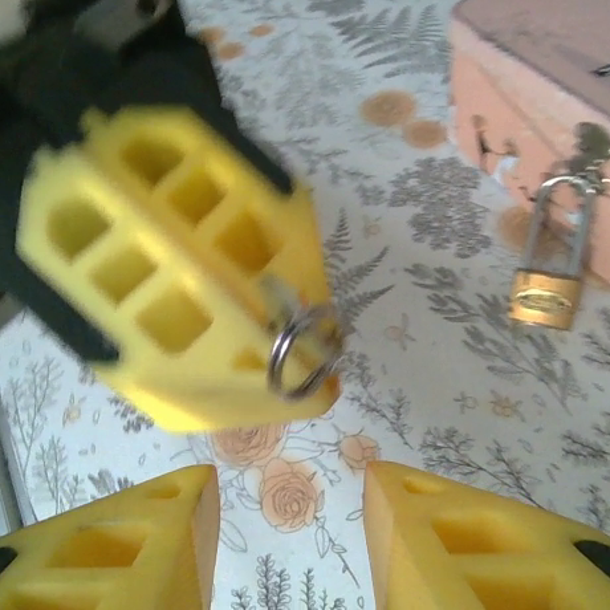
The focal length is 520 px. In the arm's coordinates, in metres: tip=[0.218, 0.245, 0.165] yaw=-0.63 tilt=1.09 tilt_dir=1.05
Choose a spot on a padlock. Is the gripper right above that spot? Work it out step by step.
Padlock: at (547, 297)
Where the gripper would land: (360, 592)
Error right in the picture ~ 0.103 m
Error up in the picture ~ 0.117 m
Picture right, in the arm's axes = (cos(yaw), sin(yaw)) = (cos(-0.63), sin(-0.63)) = (0.808, -0.589)
Picture up, in the arm's axes = (-sin(yaw), cos(yaw)) = (0.589, 0.808)
Move = error right * picture right + error up * picture up = 0.103 * (0.808, -0.589) + 0.117 * (0.589, 0.808) = (0.152, 0.034) m
Target = tip + move = (0.218, 0.245) + (0.152, 0.034) = (0.370, 0.279) m
Distance to move = sqrt(0.152**2 + 0.034**2) = 0.156 m
Lined up (within 0.02 m)? 0.156 >= 0.02, so no
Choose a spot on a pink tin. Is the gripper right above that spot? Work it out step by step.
Pink tin: at (573, 93)
Where the gripper would land: (360, 592)
Error right in the picture ~ 0.120 m
Error up in the picture ~ 0.179 m
Picture right, in the arm's axes = (cos(yaw), sin(yaw)) = (cos(-0.63), sin(-0.63)) = (0.808, -0.589)
Picture up, in the arm's axes = (-sin(yaw), cos(yaw)) = (0.589, 0.808)
Move = error right * picture right + error up * picture up = 0.120 * (0.808, -0.589) + 0.179 * (0.589, 0.808) = (0.202, 0.074) m
Target = tip + move = (0.218, 0.245) + (0.202, 0.074) = (0.420, 0.319) m
Distance to move = sqrt(0.202**2 + 0.074**2) = 0.215 m
Lined up (within 0.02 m)? 0.215 >= 0.02, so no
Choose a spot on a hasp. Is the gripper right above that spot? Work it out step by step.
Hasp: at (586, 147)
Where the gripper would land: (360, 592)
Error right in the picture ~ 0.122 m
Error up in the picture ~ 0.158 m
Picture right, in the arm's axes = (cos(yaw), sin(yaw)) = (cos(-0.63), sin(-0.63)) = (0.808, -0.589)
Picture up, in the arm's axes = (-sin(yaw), cos(yaw)) = (0.589, 0.808)
Move = error right * picture right + error up * picture up = 0.122 * (0.808, -0.589) + 0.158 * (0.589, 0.808) = (0.192, 0.056) m
Target = tip + move = (0.218, 0.245) + (0.192, 0.056) = (0.410, 0.301) m
Distance to move = sqrt(0.192**2 + 0.056**2) = 0.200 m
Lined up (within 0.02 m)? 0.200 >= 0.02, so no
